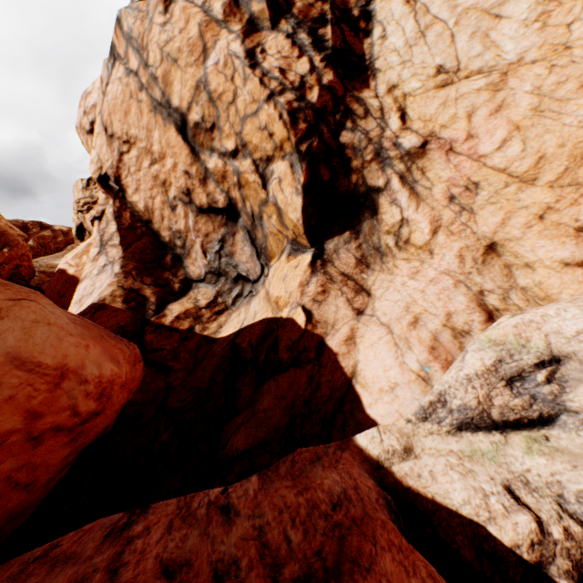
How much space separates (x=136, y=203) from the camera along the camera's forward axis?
52.2 ft

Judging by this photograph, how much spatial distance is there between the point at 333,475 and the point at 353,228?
29.8ft

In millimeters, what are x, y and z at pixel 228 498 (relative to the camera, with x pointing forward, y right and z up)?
(4199, -912, -2985)

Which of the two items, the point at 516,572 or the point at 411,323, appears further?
the point at 411,323

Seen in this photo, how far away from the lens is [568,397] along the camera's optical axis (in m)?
4.65

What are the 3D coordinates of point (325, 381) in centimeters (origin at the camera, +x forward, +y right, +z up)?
(781, 92, -240)

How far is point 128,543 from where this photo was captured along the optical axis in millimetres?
3963

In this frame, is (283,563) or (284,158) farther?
(284,158)

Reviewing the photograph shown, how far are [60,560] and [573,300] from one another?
8866mm

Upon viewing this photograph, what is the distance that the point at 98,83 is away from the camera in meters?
18.3

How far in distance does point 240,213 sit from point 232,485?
1105 centimetres

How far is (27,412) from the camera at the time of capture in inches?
186

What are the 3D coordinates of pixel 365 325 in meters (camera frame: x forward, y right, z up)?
(8.73, 2.22, -1.02)

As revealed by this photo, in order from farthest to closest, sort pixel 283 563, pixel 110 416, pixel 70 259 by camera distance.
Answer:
pixel 70 259
pixel 110 416
pixel 283 563

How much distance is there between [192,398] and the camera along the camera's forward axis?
34.6ft

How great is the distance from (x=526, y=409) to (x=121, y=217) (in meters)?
17.8

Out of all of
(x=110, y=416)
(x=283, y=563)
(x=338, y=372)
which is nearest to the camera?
(x=283, y=563)

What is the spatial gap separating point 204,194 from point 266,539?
1336cm

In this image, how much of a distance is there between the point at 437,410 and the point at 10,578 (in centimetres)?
696

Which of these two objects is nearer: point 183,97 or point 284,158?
point 284,158

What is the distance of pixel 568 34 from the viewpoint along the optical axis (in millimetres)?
9305

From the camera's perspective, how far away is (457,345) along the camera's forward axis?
743 cm

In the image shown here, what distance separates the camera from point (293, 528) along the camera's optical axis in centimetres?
353
